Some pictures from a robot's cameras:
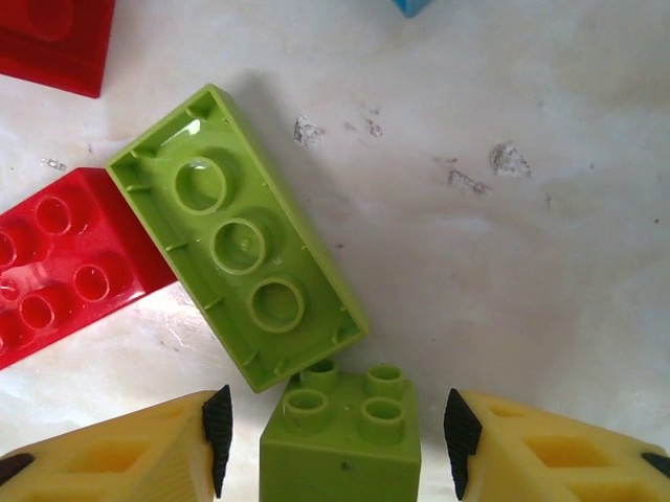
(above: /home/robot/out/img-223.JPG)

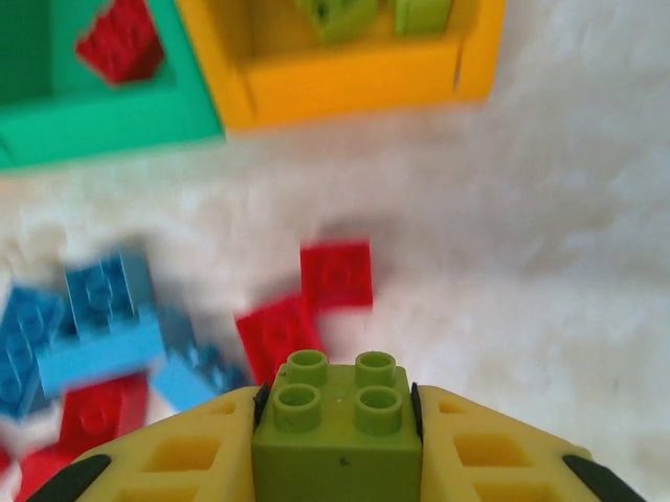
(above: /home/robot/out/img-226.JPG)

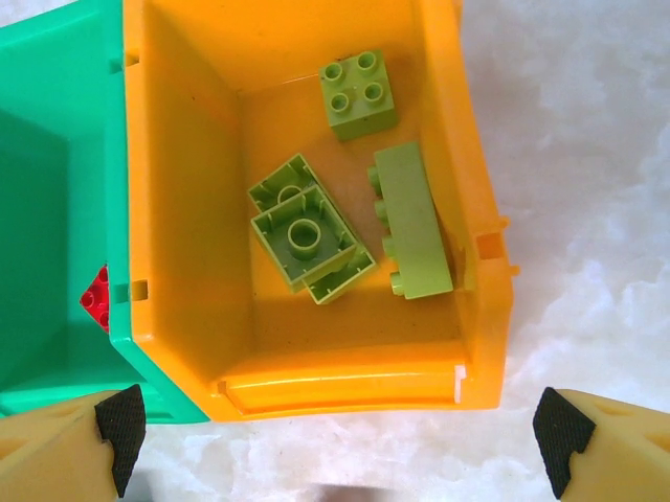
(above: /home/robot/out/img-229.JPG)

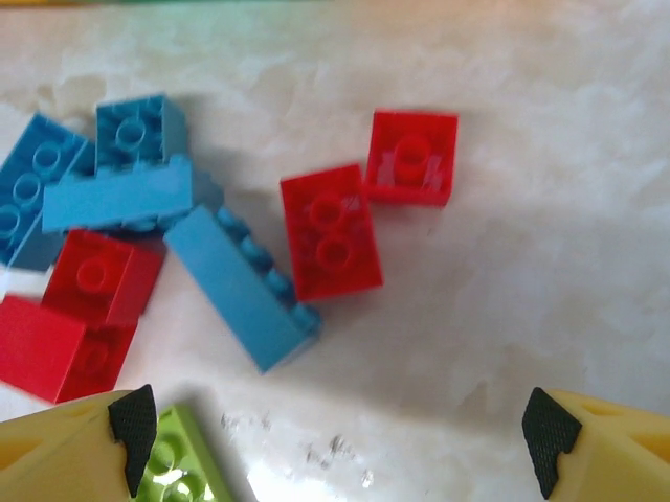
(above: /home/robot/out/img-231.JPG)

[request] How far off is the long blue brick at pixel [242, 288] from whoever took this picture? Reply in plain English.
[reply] About 145 millimeters.
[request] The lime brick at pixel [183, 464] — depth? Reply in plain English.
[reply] It's 157 millimeters away.
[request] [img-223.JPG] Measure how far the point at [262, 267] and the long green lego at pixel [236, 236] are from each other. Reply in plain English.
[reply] Best guess: 9 millimeters.
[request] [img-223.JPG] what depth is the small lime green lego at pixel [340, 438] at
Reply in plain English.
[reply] 82 millimeters or so.
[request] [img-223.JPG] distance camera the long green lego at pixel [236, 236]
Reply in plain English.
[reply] About 96 millimeters from the camera.
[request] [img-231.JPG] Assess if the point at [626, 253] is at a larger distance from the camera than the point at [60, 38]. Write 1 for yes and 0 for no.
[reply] 0
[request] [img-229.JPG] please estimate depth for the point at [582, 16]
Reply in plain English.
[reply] It's about 192 millimeters away.
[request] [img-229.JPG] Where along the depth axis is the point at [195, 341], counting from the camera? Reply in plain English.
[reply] Looks like 158 millimeters.
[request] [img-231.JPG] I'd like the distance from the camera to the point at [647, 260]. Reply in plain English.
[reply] Around 157 millimeters.
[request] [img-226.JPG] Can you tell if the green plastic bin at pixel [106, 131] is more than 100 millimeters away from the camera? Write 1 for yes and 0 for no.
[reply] 1
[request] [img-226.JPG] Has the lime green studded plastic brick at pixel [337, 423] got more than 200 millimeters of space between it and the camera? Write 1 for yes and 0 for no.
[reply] 0
